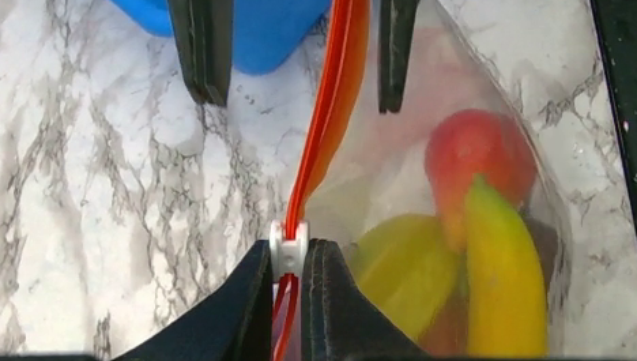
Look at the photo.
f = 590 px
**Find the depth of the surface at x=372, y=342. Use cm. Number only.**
8.4

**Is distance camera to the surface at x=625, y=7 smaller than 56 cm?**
yep

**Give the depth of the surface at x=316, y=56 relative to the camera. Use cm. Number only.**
47.4

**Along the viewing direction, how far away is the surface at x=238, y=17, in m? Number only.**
0.399

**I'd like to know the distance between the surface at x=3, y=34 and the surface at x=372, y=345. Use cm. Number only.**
65.9

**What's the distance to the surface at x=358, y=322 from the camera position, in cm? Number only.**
9.3

